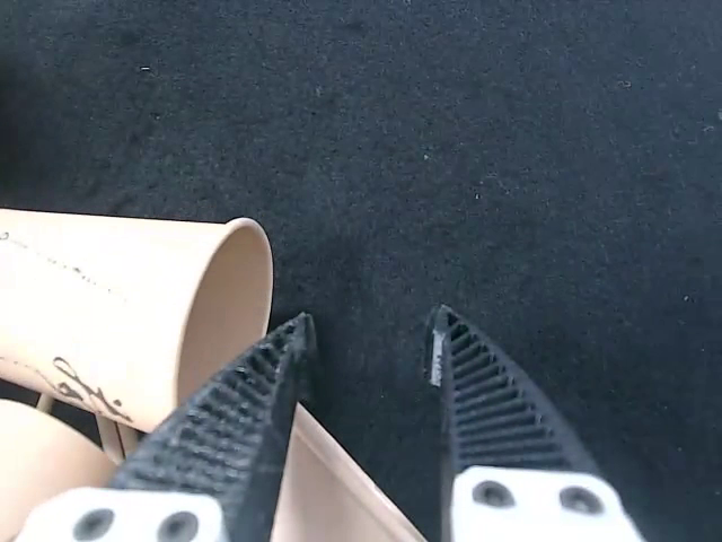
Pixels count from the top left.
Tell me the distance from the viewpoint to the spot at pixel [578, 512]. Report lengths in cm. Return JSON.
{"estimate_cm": 7.7}
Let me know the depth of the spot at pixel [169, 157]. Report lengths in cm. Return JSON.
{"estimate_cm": 23.3}
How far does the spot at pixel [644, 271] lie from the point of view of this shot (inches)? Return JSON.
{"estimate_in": 8.0}
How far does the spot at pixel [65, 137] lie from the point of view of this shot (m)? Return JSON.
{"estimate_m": 0.240}
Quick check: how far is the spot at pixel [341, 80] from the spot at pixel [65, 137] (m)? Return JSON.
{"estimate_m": 0.132}
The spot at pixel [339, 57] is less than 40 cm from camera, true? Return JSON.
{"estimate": true}
